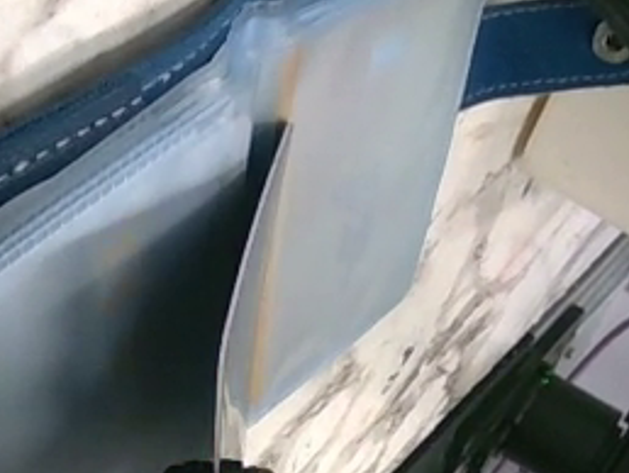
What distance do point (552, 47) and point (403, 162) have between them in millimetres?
50

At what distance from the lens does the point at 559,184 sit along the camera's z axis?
11.84 inches

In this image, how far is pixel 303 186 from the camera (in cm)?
16.4

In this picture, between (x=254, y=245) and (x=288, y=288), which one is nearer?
(x=254, y=245)

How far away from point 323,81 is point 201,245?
34mm

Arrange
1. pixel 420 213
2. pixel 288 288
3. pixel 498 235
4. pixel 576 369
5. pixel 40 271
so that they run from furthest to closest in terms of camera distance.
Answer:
pixel 576 369 > pixel 498 235 > pixel 420 213 > pixel 288 288 > pixel 40 271

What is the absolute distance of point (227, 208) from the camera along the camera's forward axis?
0.466 feet

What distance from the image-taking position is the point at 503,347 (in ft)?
1.67

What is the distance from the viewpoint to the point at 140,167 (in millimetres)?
120

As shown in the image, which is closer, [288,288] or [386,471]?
[288,288]

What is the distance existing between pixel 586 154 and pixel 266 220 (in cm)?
16.4

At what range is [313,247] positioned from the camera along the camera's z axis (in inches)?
7.02

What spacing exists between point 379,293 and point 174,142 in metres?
0.10

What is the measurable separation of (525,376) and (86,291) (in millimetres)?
499

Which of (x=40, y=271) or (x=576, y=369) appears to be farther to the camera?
(x=576, y=369)

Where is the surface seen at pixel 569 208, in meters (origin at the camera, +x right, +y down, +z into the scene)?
(0.118, -0.012, 0.455)

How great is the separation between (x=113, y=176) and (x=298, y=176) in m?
0.05

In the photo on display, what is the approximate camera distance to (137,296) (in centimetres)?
13.0

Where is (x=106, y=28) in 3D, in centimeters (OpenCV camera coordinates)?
(-2.5, -2.5, 11.8)

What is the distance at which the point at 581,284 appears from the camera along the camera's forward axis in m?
0.66

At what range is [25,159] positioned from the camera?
0.11 metres

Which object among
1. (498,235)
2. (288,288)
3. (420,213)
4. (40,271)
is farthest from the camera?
(498,235)

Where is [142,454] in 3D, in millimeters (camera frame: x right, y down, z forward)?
(-28, 35, 151)
